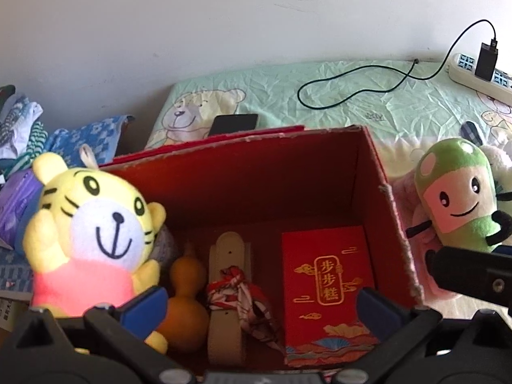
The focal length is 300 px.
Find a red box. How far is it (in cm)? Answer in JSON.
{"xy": [389, 206], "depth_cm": 19.3}
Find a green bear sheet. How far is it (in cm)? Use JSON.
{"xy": [357, 109], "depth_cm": 45.7}
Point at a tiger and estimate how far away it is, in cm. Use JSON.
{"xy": [94, 238], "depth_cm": 20.1}
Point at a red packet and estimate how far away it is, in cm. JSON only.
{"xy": [327, 291], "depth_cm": 25.0}
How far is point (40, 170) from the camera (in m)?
0.196
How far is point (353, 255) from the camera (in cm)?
26.6
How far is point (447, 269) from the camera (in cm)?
10.0
